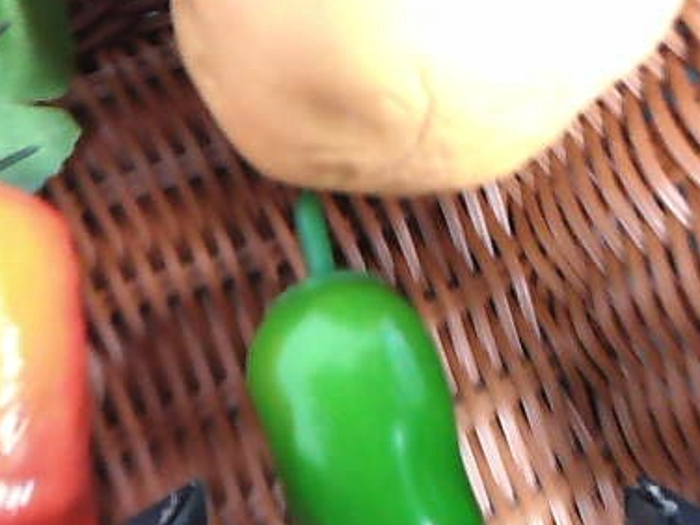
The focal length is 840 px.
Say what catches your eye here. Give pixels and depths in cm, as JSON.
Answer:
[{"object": "glossy green pepper", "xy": [378, 514], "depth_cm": 13.0}, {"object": "wicker basket", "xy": [686, 358], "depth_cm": 14.3}, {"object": "tan potato", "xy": [425, 21], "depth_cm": 10.9}]

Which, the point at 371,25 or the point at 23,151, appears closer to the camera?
the point at 371,25

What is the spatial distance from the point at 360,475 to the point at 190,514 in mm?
26

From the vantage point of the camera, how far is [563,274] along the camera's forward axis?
16.4cm

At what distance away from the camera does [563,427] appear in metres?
0.167

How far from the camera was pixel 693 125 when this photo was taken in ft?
0.428

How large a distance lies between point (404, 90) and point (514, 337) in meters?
0.072

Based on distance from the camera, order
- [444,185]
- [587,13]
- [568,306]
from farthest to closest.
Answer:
[568,306] > [444,185] > [587,13]

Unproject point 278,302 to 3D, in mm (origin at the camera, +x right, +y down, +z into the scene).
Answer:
(-12, 7, 146)

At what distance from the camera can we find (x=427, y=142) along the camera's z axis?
0.399 feet

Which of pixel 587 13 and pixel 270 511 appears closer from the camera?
pixel 587 13

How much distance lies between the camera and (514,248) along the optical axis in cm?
17.3

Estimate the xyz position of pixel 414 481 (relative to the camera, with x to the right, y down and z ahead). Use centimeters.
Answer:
(1.0, 3.5, 13.1)

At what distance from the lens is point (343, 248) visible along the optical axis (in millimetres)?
174

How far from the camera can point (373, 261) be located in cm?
17.5

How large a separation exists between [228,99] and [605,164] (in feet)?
0.215

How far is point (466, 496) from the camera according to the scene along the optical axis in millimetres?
137

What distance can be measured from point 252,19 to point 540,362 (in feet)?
0.289
